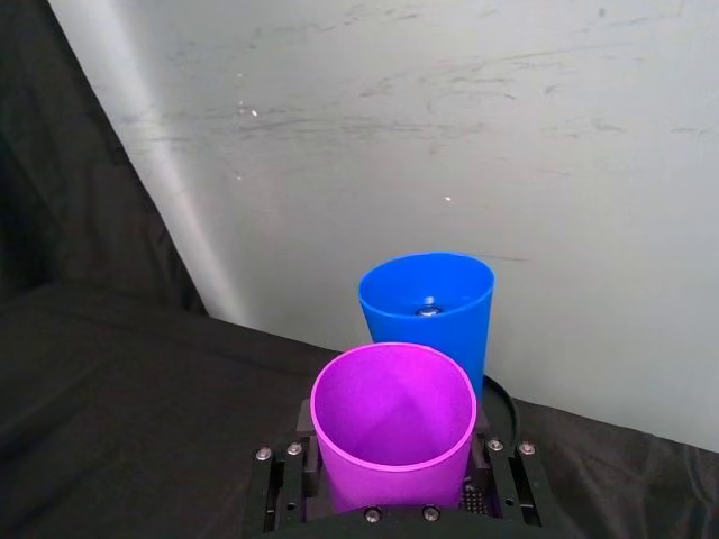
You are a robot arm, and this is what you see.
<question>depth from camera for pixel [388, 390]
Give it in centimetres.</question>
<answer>~16 centimeters.</answer>
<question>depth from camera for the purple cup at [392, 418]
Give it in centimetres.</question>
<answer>~16 centimeters.</answer>
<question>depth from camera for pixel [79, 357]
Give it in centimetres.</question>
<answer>~53 centimeters.</answer>
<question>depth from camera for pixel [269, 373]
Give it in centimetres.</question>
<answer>~44 centimeters.</answer>
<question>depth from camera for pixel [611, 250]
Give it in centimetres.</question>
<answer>~56 centimeters.</answer>
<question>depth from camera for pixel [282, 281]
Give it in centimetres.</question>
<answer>~93 centimeters.</answer>
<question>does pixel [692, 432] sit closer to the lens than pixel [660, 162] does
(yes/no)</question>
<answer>No.</answer>
